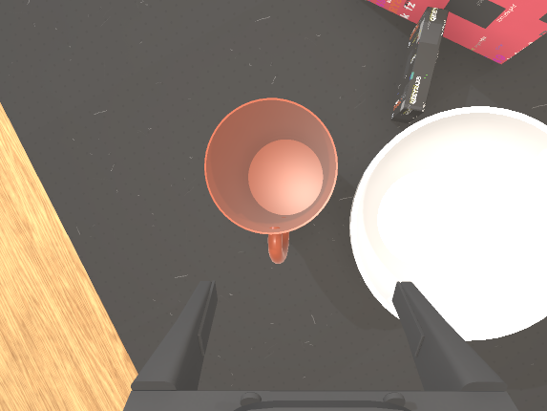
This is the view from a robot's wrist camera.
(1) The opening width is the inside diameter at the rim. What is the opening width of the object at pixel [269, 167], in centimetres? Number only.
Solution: 8
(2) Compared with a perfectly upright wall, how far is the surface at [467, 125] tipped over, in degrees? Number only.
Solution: 12
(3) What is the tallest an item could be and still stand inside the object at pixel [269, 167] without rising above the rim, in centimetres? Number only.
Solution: 11
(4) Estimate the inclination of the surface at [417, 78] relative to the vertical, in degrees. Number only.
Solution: 90
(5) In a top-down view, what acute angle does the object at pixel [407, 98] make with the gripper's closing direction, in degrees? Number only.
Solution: 79
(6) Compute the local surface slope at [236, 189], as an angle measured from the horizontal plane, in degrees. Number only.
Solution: 87
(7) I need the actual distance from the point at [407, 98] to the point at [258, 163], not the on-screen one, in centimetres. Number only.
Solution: 14
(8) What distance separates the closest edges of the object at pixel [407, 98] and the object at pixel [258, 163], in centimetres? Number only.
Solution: 7
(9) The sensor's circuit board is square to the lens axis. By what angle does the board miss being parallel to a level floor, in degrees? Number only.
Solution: 7
